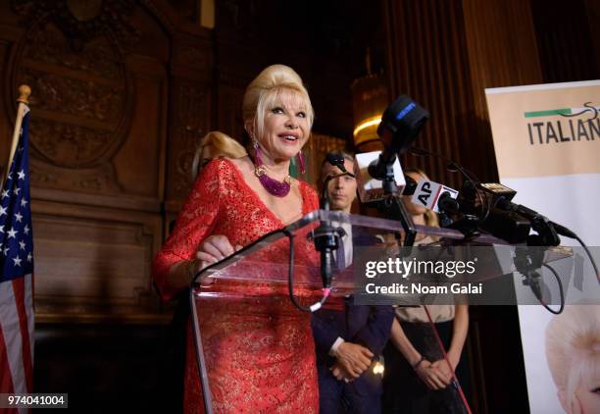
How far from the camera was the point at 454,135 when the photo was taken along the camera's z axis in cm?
234

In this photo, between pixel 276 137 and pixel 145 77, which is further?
pixel 145 77

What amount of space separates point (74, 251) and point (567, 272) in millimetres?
3238

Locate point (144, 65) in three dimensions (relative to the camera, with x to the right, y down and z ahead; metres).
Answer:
(-1.16, -1.06, 4.10)

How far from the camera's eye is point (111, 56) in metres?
3.96

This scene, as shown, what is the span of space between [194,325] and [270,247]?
23 cm

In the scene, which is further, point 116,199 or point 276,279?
point 116,199

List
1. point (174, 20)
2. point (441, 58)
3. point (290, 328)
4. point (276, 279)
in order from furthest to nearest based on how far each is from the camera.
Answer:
point (174, 20) > point (441, 58) > point (290, 328) > point (276, 279)

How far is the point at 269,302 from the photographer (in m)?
0.99

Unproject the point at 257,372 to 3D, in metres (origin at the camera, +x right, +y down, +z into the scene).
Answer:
(-0.08, 0.32, 1.06)

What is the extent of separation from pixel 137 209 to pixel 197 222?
282cm

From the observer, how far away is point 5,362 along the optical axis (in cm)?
230

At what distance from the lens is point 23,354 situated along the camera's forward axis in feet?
7.84

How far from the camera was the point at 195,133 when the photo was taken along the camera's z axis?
420cm

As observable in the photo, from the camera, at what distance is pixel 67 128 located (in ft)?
12.1

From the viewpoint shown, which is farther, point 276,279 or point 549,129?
point 549,129

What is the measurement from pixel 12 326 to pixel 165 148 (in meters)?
1.93

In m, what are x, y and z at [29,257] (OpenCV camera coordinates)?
(-1.28, 0.24, 2.60)

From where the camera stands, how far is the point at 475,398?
201 centimetres

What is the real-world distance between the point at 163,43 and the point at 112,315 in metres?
2.08

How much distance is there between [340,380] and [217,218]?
460mm

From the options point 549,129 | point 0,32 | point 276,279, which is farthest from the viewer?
point 0,32

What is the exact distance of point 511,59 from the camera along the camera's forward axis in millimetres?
2521
